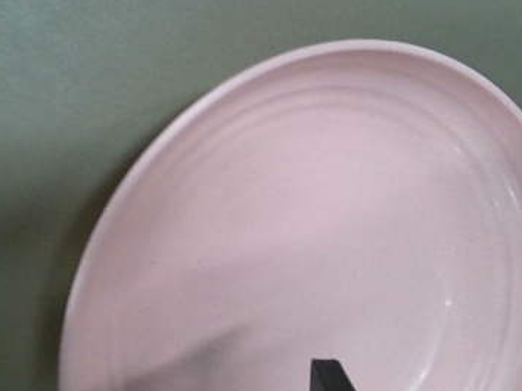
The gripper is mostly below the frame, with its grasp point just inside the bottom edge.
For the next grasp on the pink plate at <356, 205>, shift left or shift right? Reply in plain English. To grasp the pink plate at <356, 205>, the jaws have to slide right.
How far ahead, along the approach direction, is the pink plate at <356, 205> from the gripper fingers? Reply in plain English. The axial distance from the jaws to the pink plate at <356, 205> is 44 millimetres.
